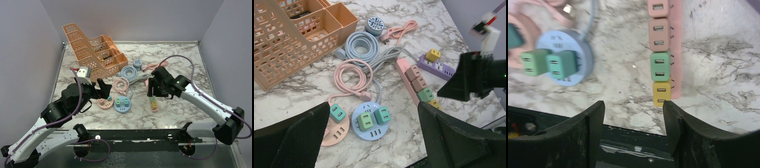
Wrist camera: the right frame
The gap from the gripper tips to the pink power strip seen at column 676, row 45 is around 5.2 inches.
Compared with the fingertips, the yellow plug seen at column 662, row 91 sits off to the side by 1.5 inches right.
The green plug seen at column 660, row 66 is located 3.1 inches from the end effector's fingertips.
From where the picture was taken, the yellow plug seen at column 662, row 91 is about 8.7 inches away.
